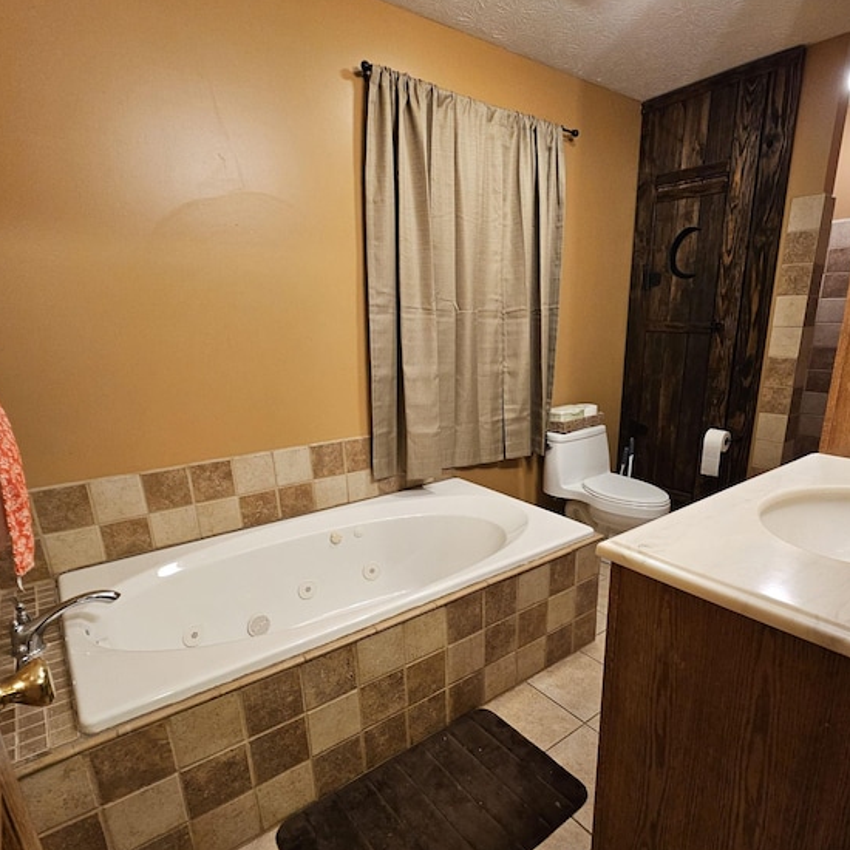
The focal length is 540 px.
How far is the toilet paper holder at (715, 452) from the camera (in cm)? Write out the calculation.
Edge pixels: (720, 428), (710, 477)
Actual span ≈ 25.0 cm
Span in the image = √((720 − 710)² + (477 − 428)²) = 50 px
Distance from the camera = focal length × actual span ÷ span in the image = 540 × 25.0 ÷ 50 = 270.0 cm
